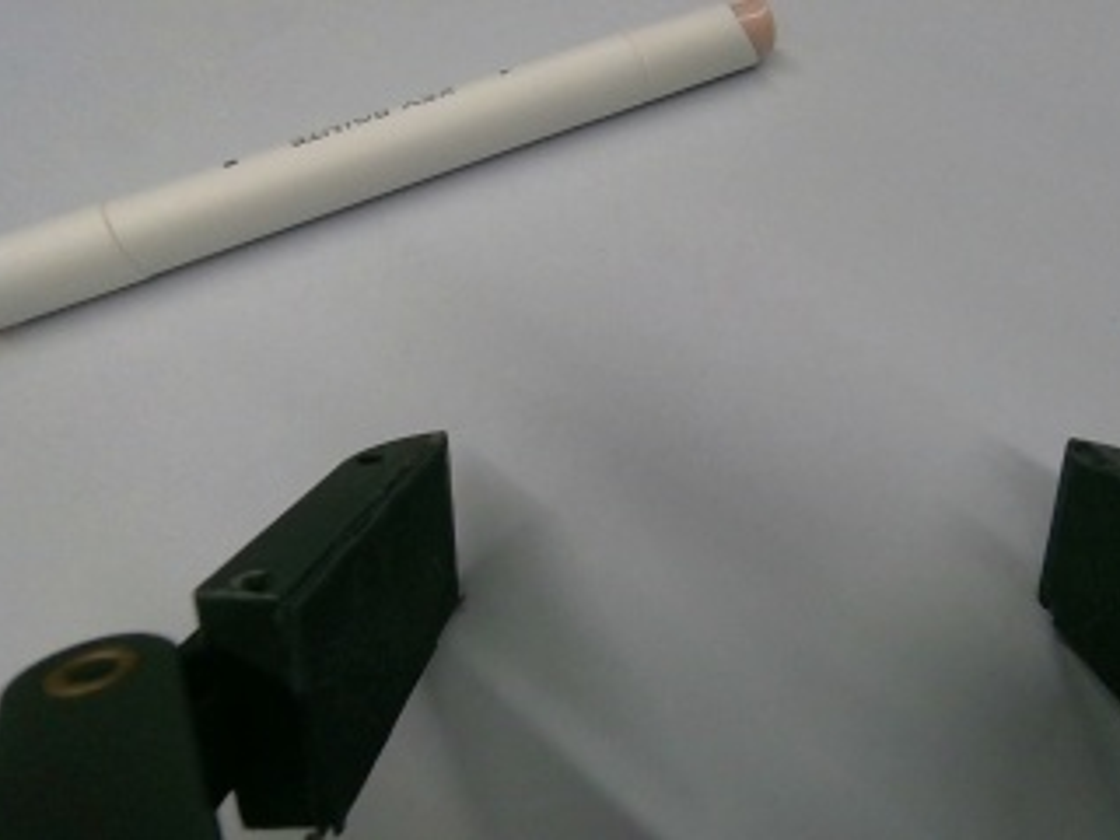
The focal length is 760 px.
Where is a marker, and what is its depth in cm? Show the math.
Location: (29, 271)
Edges: (339, 127), (363, 200)
Apparent size = √((363 - 339)² + (200 - 127)²) = 77 px
Physical size ≈ 1.2 cm
Depth = focal length · physical size / apparent size = 760 · 1.2 / 77 = 11.8 cm
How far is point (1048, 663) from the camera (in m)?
0.10
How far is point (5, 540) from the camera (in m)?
0.10
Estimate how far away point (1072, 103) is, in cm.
14.7
